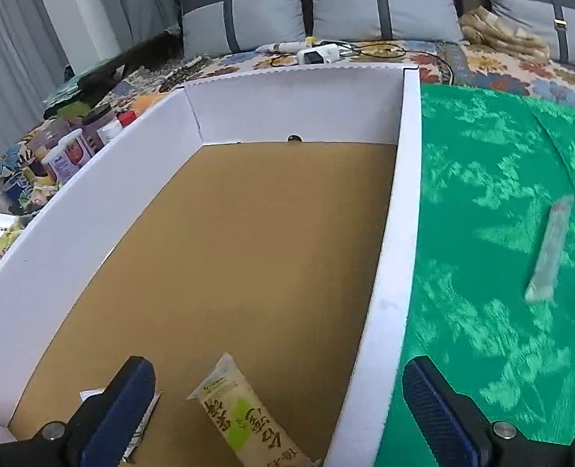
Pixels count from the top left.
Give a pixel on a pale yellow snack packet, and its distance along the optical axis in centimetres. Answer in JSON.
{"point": [252, 429], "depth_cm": 18.5}
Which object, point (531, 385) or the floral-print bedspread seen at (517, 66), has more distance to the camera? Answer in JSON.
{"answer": "floral-print bedspread seen at (517, 66)"}
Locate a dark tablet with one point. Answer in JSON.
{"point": null}
